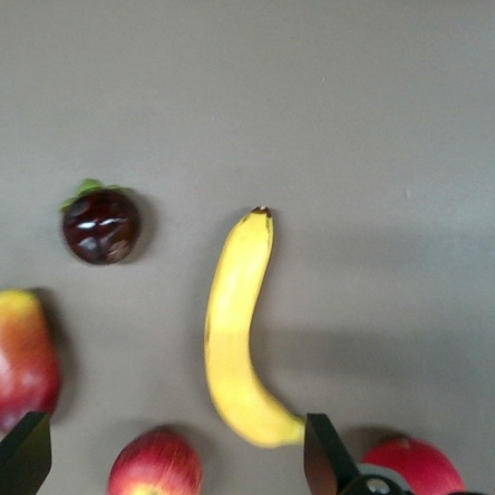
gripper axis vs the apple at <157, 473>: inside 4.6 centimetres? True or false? false
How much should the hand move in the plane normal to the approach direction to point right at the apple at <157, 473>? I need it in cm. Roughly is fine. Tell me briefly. It's 2 centimetres left and 10 centimetres down.
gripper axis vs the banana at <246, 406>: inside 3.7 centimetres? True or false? false
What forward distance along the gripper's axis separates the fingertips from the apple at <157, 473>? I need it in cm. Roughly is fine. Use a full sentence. Counting only the direction the gripper points, the apple at <157, 473> is ahead of the jaw tips by 14 centimetres.
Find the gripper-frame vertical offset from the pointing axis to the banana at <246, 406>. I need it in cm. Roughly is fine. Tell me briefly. It's 5 centimetres down in the gripper's frame.
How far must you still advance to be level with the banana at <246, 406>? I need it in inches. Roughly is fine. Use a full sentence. Counting only the direction the gripper points, the banana at <246, 406> is ahead of the jaw tips by 6 inches.
